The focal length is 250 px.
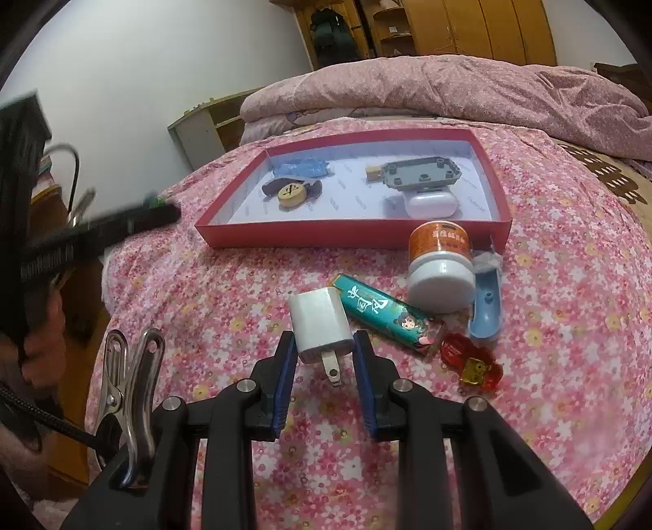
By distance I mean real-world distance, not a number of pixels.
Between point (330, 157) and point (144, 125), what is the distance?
155.5 centimetres

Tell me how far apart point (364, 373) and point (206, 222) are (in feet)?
0.771

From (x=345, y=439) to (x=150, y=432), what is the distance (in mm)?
99

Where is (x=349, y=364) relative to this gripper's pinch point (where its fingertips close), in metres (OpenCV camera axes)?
(0.012, 0.016, 0.011)

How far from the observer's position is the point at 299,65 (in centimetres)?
235.4

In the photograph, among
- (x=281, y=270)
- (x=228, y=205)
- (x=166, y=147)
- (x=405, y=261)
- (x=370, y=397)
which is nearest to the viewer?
(x=370, y=397)

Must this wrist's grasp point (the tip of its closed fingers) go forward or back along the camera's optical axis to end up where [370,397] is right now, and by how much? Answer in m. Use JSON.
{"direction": "back", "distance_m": 0.056}

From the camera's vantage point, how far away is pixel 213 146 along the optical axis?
1.295 m

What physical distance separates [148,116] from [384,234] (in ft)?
5.730

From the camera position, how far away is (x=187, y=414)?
0.061m

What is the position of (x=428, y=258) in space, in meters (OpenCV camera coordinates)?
(0.055, -0.008, 0.128)

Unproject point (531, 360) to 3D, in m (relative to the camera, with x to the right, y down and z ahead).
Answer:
(0.117, 0.049, 0.101)

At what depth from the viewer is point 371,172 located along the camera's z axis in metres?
0.239

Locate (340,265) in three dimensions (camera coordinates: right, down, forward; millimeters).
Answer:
(10, -6, 188)

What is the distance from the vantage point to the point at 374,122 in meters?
0.474

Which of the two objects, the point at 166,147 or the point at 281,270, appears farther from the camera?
the point at 166,147

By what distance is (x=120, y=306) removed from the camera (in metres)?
0.239

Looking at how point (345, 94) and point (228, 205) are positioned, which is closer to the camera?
point (228, 205)

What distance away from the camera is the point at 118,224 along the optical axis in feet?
0.335

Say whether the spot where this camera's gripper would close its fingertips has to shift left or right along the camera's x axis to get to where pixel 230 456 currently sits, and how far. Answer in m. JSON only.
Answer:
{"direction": "left", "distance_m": 0.024}

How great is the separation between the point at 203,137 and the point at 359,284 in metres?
1.602

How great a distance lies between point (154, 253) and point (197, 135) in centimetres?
141.0

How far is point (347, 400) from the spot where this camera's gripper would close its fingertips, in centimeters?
3.6

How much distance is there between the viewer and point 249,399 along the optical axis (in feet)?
0.230

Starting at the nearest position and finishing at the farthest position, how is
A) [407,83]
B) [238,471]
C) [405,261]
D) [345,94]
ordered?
[238,471], [405,261], [407,83], [345,94]

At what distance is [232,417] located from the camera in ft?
0.197
